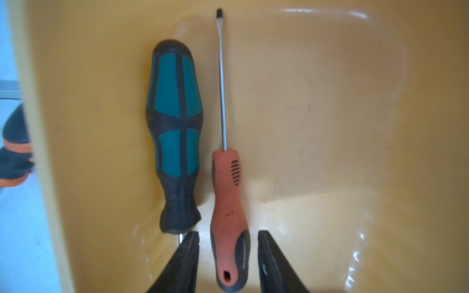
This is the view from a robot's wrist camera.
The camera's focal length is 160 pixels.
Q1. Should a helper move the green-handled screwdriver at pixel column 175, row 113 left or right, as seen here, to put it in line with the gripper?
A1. Right.

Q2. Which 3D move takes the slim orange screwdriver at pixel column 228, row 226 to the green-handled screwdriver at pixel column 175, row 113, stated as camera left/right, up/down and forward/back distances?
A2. Left 0.026 metres, then up 0.056 metres, then back 0.009 metres.

